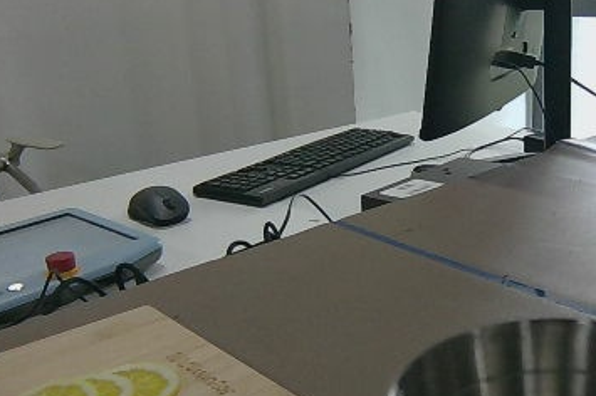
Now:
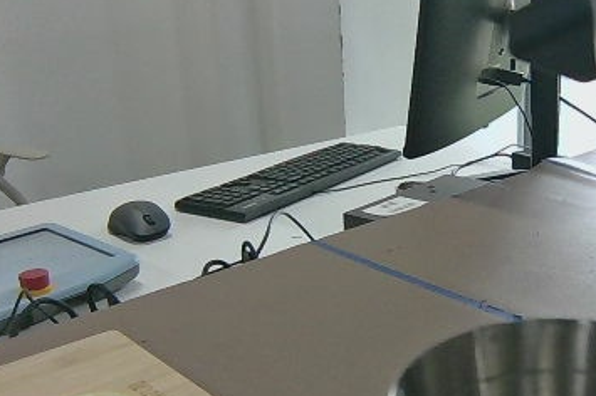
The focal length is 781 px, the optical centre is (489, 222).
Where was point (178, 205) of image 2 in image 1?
[196, 190]
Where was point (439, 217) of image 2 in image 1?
[455, 198]
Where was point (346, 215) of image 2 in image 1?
[364, 197]
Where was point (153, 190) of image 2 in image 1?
[169, 176]
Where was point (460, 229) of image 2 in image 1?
[479, 208]
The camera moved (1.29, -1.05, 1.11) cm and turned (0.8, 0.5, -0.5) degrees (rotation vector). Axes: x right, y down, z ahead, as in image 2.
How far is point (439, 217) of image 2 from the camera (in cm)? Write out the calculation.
In image 1: (455, 198)
Lens distortion: small
Without the rotation = (455, 198) rotated by (-0.8, -0.5, 0.5) degrees = (448, 209)
Disparity in x = 448 - 439 = 9 px, too small to triangulate
Estimated depth ≈ 86.3 cm
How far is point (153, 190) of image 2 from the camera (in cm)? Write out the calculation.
In image 1: (169, 176)
Lens distortion: small
Without the rotation = (169, 176) rotated by (-0.8, -0.5, 0.5) degrees = (162, 184)
Disparity in x = 162 - 153 = 9 px, too small to triangulate
Estimated depth ≈ 129.2 cm
